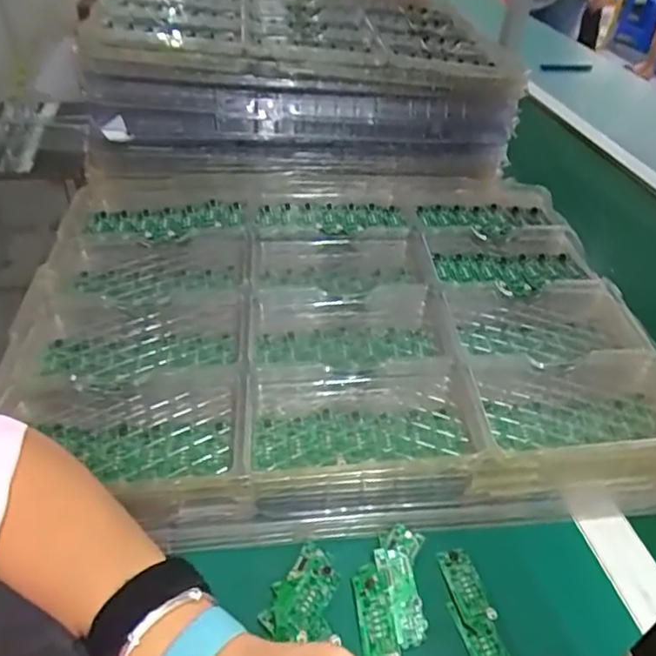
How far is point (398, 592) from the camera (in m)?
0.385
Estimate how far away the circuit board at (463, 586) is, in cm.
40.2
